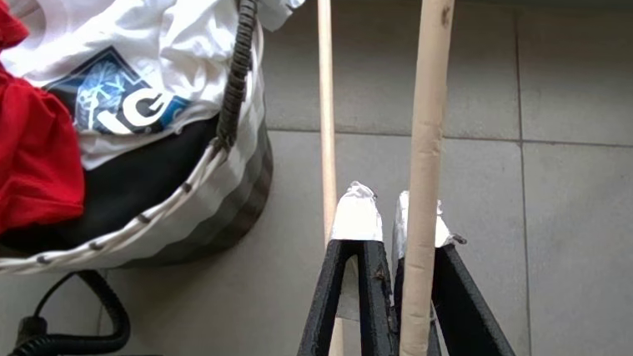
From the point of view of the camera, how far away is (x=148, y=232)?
0.446 meters

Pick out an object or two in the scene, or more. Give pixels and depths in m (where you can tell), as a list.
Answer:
- hanger [426, 134]
- basket [170, 202]: 0.438 m

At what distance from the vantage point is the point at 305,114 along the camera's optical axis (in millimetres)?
830

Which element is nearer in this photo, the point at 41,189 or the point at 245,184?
the point at 41,189

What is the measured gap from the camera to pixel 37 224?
0.454 metres

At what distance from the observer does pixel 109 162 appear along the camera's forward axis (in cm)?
47.7

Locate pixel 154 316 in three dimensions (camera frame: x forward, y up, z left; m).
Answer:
(0.743, -0.190, 0.220)

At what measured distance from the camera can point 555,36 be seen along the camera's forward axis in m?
0.846

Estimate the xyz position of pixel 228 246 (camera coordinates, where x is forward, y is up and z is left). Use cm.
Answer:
(75.2, -9.5, 11.8)

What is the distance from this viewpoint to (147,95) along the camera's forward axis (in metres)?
0.489

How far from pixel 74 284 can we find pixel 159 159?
1.283ft

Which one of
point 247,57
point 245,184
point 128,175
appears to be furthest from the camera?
point 245,184

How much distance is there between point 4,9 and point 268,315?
470 millimetres

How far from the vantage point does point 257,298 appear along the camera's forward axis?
749 millimetres

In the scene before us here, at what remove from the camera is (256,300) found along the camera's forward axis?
74.8 centimetres

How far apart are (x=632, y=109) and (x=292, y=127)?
1.692ft

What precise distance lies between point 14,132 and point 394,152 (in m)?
0.511

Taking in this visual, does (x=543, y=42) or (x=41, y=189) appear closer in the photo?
(x=41, y=189)
